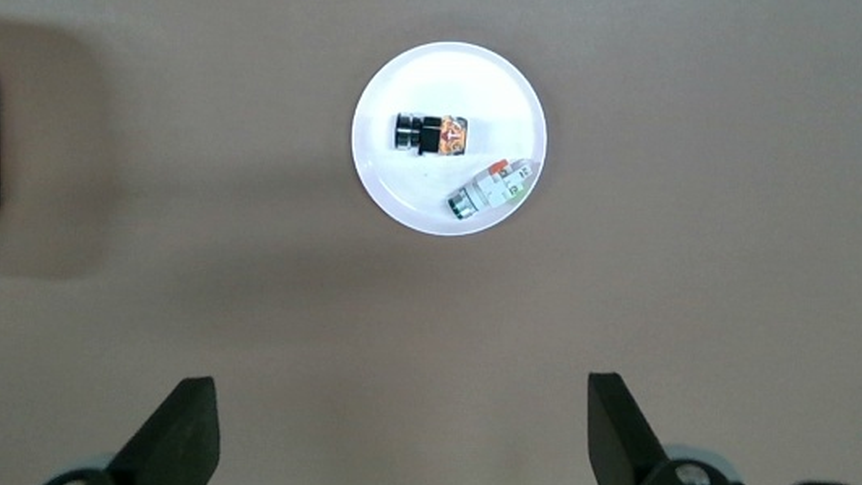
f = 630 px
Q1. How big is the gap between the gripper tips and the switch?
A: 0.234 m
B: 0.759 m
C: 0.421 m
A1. C

